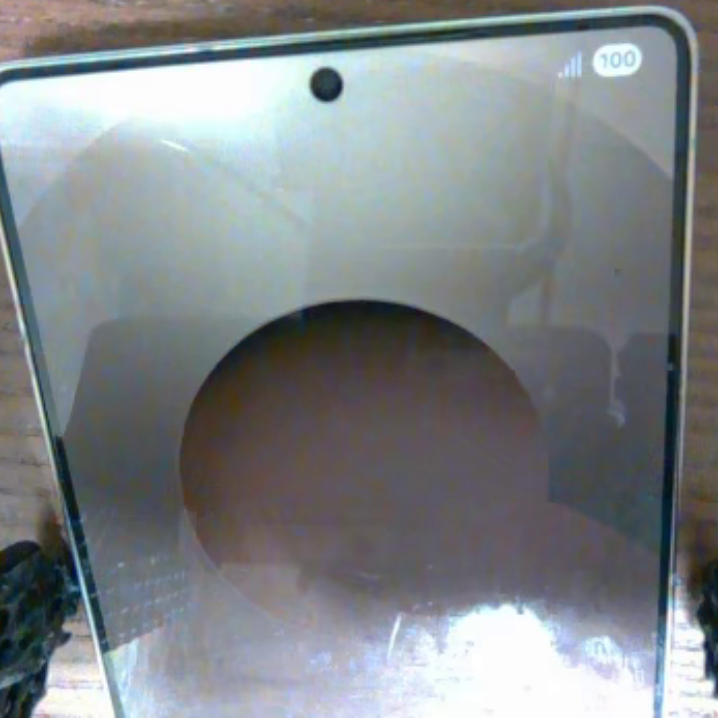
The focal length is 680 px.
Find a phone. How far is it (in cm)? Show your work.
Position in the image: (344, 228)
Edges: (30, 362), (683, 362)
Size in pixels = 683 - 30 = 653 px
Actual size: about 8.5 cm
Depth = focal length * actual size / size in pixels = 680 * 8.5 / 653 = 8.9 cm
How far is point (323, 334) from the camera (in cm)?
8.5
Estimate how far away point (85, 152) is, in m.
0.08
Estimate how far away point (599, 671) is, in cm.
10.0
